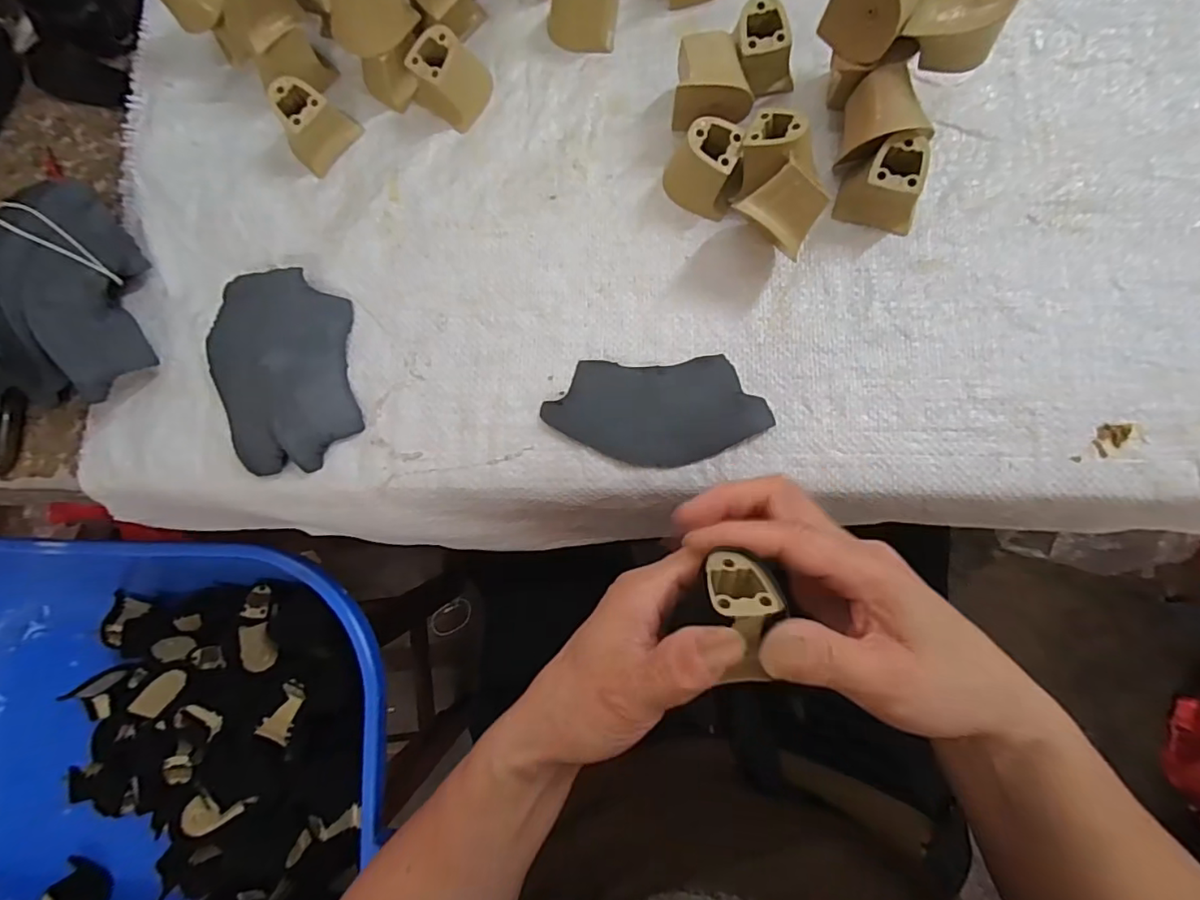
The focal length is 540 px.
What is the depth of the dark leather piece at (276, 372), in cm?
33.5
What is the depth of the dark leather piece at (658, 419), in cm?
31.6
